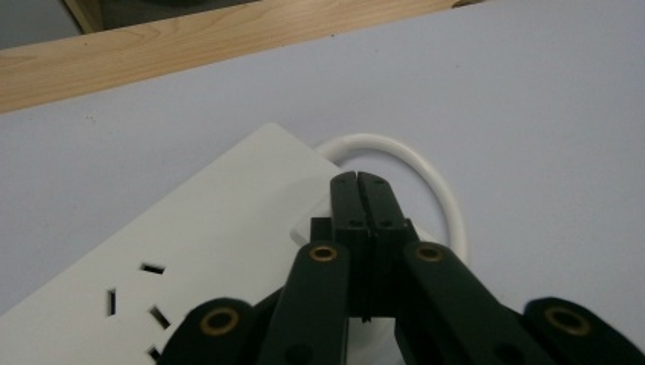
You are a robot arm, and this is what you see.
The surface at [601, 125] is how far from the camera?
1: 17.8 centimeters
2: 8.8 centimeters
3: 4.3 centimeters
Answer: 1
For this image, determine the depth of the surface at [200, 333].
1: 2.5 centimeters
2: 1.2 centimeters
3: 5.6 centimeters
Answer: 3
From the camera's point of view, which is nearer: the surface at [192, 183] or the surface at [528, 165]?
1: the surface at [192, 183]
2: the surface at [528, 165]
Answer: 1
Given the surface at [467, 116] and the surface at [60, 90], return the one closer to the camera.
1: the surface at [467, 116]
2: the surface at [60, 90]
Answer: 1
what is distance of the surface at [102, 114] to the camera
1: 31.7 centimeters
2: 9.2 centimeters
3: 17.1 centimeters
Answer: 3
Distance between the surface at [601, 125] and the surface at [467, 116] please
1: 4.3 centimeters
2: 7.3 centimeters
3: 12.4 centimeters
4: 2.5 centimeters
Answer: 2
